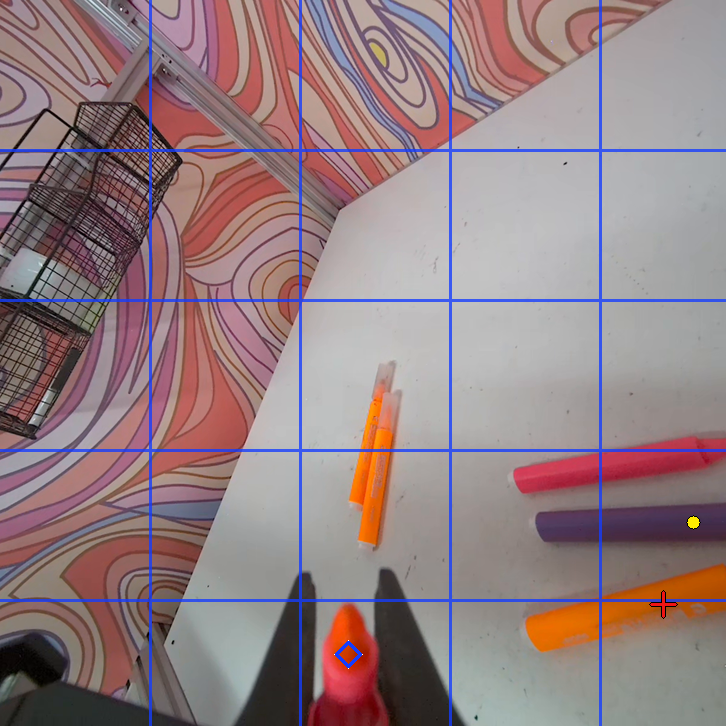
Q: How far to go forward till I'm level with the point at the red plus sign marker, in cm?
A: Along where the gripper points, the separation between its tips and the point at the red plus sign marker is 5.2 cm.
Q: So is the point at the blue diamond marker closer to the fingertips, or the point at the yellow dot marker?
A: Of the point at the blue diamond marker and the point at the yellow dot marker, the manipulator's fingertips sit nearer to the point at the blue diamond marker.
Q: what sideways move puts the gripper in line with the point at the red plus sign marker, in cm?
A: The TCP must translate sideways to align with the point at the red plus sign marker, by 14.5 cm to the right.
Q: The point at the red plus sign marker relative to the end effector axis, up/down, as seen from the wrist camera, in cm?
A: According to the wrist camera, the point at the red plus sign marker sits relative to the claw's center line at 8.2 cm down.
